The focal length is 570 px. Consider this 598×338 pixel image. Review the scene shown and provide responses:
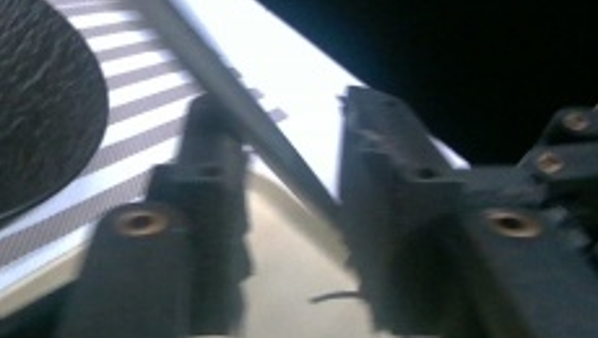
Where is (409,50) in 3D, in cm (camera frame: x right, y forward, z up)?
(21.3, 111.2, 23.2)

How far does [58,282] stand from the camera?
20.7cm

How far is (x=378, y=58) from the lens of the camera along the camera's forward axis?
1.134 metres

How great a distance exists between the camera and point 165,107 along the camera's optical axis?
0.332 meters

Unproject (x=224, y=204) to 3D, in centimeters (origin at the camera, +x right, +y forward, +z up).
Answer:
(-1.1, 8.0, -0.5)

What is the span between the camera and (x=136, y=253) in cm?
6.6

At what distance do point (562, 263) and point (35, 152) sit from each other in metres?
0.221

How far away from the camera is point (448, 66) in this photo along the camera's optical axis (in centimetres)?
110.1

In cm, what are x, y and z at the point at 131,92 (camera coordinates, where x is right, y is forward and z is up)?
(-10.0, 32.5, 4.5)

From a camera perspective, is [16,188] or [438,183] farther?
[16,188]

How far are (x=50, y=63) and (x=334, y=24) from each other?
0.914m

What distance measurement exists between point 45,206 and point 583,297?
0.732 feet

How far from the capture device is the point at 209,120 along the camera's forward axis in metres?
0.096

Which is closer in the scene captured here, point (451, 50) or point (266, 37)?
point (266, 37)

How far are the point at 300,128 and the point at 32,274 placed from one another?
229 mm

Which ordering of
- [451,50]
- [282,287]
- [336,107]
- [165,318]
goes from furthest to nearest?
[451,50]
[336,107]
[282,287]
[165,318]

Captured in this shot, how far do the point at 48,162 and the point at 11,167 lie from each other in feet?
0.048

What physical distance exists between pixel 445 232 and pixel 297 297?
206mm

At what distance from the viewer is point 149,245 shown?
0.220ft

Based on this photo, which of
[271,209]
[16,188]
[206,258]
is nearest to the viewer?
[206,258]

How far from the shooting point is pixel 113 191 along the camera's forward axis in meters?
0.264

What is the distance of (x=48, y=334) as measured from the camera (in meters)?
0.062

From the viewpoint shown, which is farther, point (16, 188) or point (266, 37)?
point (266, 37)
